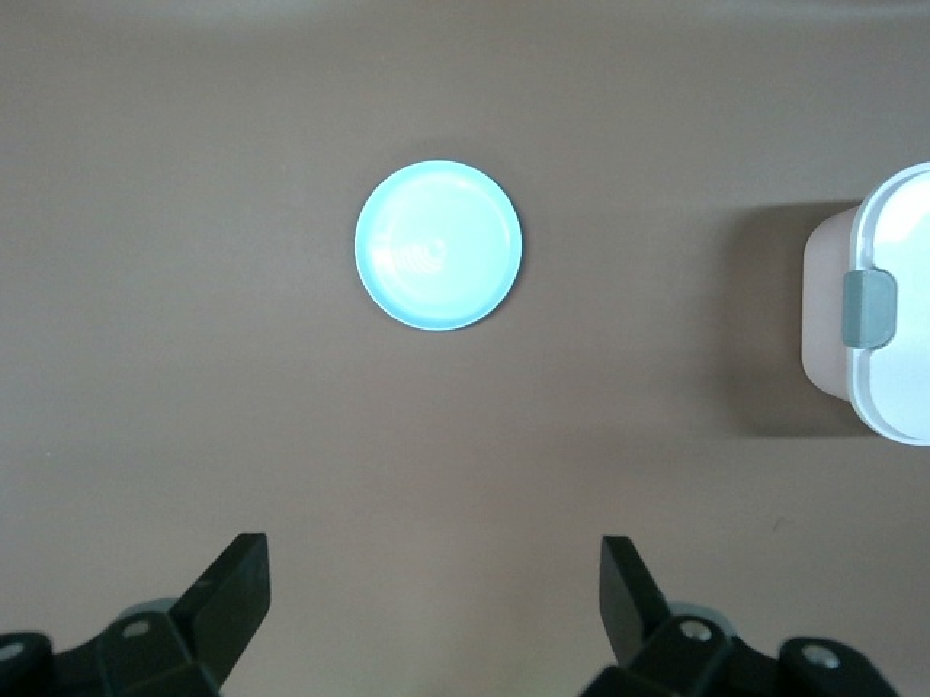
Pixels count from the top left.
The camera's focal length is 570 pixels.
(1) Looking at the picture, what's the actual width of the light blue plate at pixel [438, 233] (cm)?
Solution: 18.4 cm
